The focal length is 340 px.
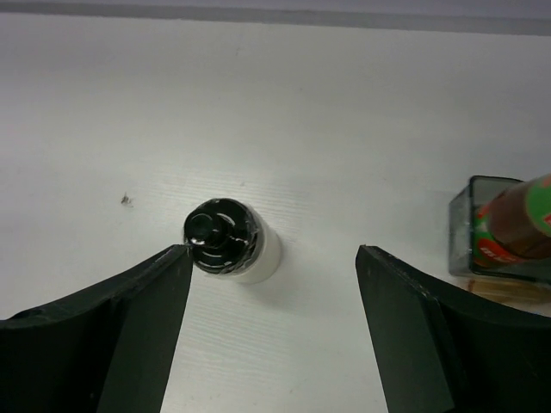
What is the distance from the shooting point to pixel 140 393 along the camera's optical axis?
97 mm

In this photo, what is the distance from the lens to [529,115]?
34.2 centimetres

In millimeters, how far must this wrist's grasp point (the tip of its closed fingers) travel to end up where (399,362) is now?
67

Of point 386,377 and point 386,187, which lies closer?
point 386,377

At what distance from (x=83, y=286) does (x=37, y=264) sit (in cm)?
7.0

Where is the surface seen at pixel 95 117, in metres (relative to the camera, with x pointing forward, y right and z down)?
(0.435, -0.229, -0.114)

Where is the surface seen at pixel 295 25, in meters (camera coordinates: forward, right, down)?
(0.421, 0.029, -0.225)

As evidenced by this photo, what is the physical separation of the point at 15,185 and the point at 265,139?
32.6 centimetres

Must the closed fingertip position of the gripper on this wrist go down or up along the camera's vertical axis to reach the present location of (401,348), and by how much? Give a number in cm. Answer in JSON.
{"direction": "down", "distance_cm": 2.1}

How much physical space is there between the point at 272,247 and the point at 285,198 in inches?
2.71

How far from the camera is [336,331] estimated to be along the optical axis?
0.319m

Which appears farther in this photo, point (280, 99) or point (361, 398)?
point (280, 99)

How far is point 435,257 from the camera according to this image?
322mm

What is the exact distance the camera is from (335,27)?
16.10 inches

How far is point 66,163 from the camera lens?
42.4 centimetres

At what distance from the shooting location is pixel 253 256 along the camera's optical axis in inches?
10.02

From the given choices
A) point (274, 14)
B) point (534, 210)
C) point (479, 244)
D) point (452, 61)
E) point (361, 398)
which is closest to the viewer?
point (534, 210)

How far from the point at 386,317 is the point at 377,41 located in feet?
1.226

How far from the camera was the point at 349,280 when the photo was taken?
330 millimetres

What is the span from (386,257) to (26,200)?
46.0 centimetres

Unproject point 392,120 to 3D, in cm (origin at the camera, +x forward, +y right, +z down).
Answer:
(36.5, 12.9, -9.1)

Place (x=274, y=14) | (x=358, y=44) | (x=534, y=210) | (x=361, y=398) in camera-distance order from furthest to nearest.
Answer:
1. (x=274, y=14)
2. (x=358, y=44)
3. (x=361, y=398)
4. (x=534, y=210)

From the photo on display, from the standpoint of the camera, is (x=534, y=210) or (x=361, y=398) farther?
(x=361, y=398)

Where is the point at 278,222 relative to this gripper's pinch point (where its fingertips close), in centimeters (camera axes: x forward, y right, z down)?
(20.8, 0.6, -0.3)

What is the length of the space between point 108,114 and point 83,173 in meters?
0.082

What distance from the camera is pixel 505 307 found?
7.8 cm

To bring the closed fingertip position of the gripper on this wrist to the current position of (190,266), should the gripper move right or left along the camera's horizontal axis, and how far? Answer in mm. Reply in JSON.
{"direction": "left", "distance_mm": 37}
